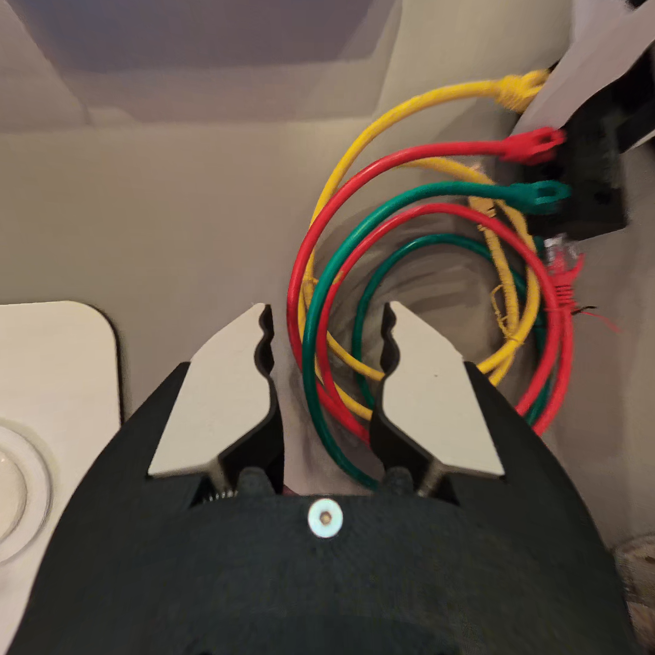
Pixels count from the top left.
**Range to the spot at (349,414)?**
0.157 m

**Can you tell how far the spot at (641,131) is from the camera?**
0.150 m

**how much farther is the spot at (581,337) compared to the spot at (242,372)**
0.097 m

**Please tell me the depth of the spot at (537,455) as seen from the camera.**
0.063 m

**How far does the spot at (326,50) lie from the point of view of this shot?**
0.179 m

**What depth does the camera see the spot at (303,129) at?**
0.179 m

